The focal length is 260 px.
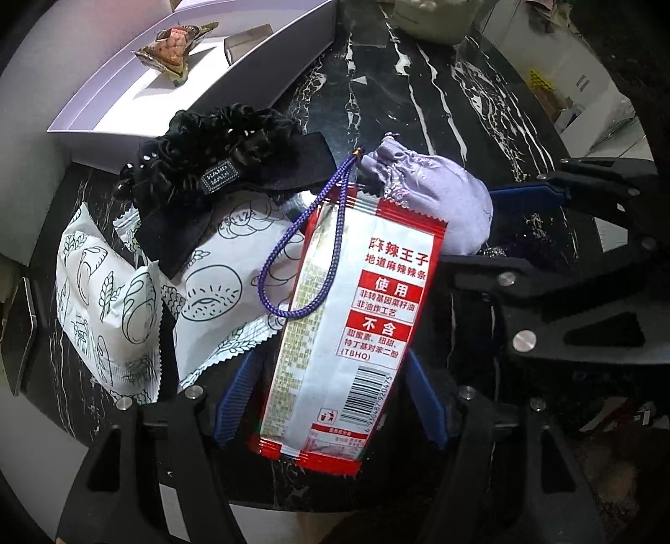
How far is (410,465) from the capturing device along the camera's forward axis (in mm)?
110

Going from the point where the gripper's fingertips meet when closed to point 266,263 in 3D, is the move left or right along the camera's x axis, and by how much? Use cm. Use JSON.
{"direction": "left", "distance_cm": 2.5}

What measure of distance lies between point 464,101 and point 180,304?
0.267 meters

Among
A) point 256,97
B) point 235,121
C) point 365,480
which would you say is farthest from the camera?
point 256,97

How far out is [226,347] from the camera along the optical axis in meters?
0.098

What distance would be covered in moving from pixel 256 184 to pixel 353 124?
4.12 inches

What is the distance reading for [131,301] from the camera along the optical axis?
0.250 feet

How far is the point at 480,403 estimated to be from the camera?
0.207 feet

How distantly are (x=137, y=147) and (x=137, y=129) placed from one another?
113 millimetres

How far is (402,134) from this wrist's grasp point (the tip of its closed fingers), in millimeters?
142

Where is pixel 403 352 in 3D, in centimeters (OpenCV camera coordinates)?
(2.7, 3.2, 9.3)

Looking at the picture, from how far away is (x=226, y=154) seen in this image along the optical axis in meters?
0.089

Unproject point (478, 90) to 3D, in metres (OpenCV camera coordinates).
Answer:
(0.154, -0.189, 0.190)

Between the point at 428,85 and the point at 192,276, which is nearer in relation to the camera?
the point at 192,276

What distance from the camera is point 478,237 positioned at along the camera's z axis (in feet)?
0.354

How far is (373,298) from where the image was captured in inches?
3.60

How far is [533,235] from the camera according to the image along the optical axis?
146 mm

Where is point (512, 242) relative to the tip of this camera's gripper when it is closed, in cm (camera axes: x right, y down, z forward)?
(12.2, -5.4, 1.3)

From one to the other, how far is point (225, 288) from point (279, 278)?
22 millimetres

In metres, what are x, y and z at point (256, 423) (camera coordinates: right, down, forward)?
(-0.031, 0.064, 0.091)

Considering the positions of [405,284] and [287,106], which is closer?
[405,284]

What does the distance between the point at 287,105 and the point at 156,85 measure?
0.170 meters

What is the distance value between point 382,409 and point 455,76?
0.989 feet

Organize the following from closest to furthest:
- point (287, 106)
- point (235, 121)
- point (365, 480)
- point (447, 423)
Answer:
point (447, 423)
point (235, 121)
point (365, 480)
point (287, 106)

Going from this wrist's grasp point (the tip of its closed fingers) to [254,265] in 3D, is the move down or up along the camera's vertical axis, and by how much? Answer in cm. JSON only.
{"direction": "up", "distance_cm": 3.7}

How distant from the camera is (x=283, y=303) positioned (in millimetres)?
105
